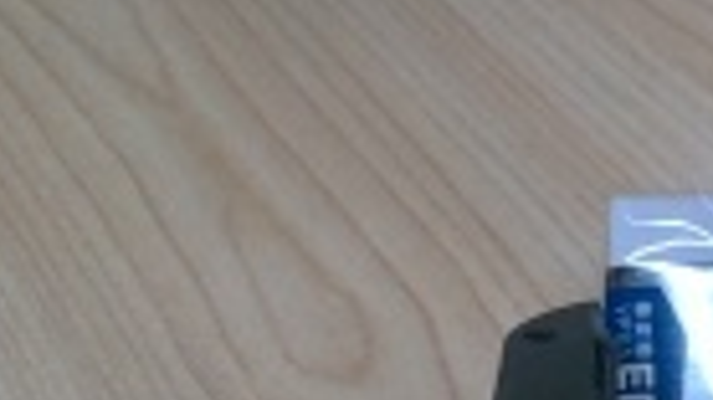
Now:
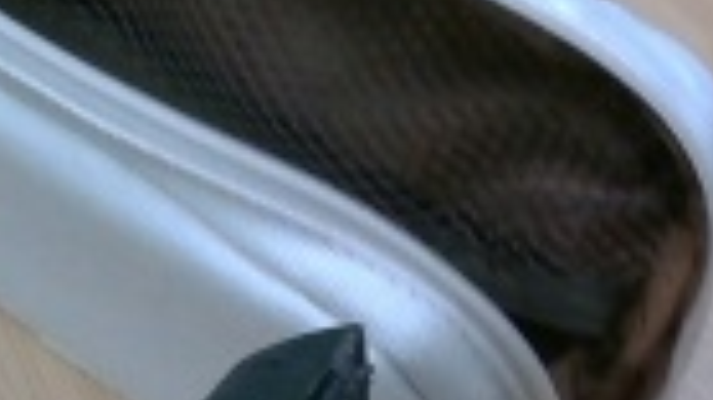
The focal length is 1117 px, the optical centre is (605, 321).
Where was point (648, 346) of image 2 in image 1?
out of view
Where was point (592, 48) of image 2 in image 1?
out of view
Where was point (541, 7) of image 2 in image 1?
out of view
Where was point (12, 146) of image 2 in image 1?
out of view
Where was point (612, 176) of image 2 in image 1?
out of view
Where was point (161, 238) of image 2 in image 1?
out of view
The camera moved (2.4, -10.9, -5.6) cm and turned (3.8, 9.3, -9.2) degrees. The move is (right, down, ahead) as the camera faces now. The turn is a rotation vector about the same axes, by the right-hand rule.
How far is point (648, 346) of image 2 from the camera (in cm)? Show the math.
Same point in image 1: out of view, so can't triangulate
Depth ≈ 19.9 cm
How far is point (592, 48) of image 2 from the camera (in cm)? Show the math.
Same point in image 1: out of view, so can't triangulate
Depth ≈ 17.3 cm
